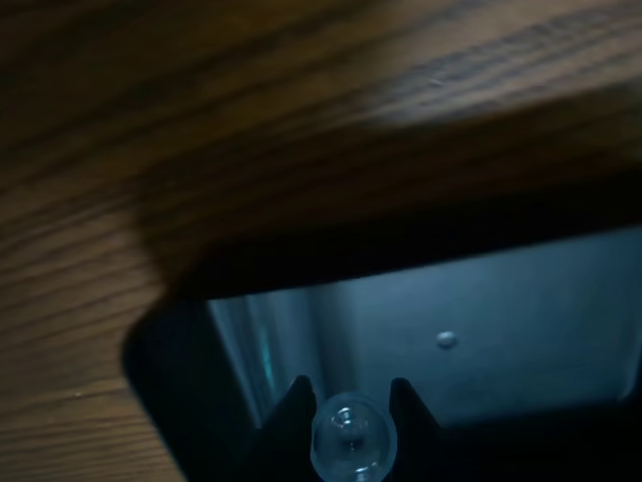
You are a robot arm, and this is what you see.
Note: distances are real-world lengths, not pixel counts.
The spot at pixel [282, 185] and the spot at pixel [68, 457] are 15.8 centimetres apart.
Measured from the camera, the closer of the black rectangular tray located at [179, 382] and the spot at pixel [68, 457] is the black rectangular tray located at [179, 382].
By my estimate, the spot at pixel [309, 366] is 16.8 centimetres from the camera.
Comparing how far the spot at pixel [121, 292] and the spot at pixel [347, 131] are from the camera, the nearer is the spot at pixel [347, 131].
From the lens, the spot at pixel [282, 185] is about 13.4 centimetres away.
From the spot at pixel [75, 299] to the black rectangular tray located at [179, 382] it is 5.2 centimetres.
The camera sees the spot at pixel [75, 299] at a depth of 15.3 centimetres.
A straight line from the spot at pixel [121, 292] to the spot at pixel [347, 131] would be 9.4 centimetres long.
